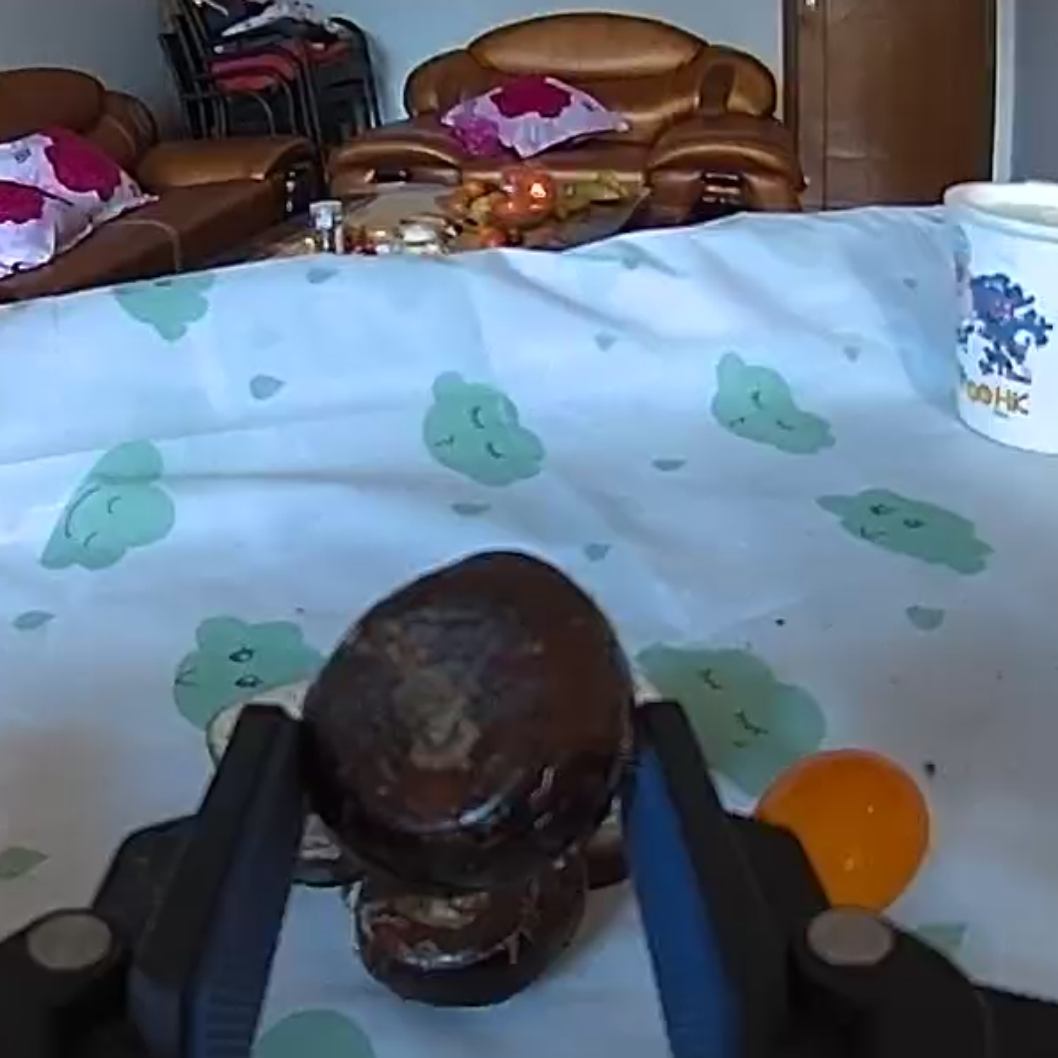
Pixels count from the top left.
Operator: Does the orange at [850, 802] lie farther from the camera than the dark brown fruit at [466, 722], or closer to it?
1: closer
2: farther
Robot: 2: farther
Operator: For the dark brown fruit at [466, 722] to end up at the orange at [850, 802], does it shift right or left?
1: left
2: right
Robot: 2: right
Operator: Is the 2.3cm opening of the gripper too small for the dark brown fruit at [466, 722]?
1: Yes
2: No
Robot: 1: Yes
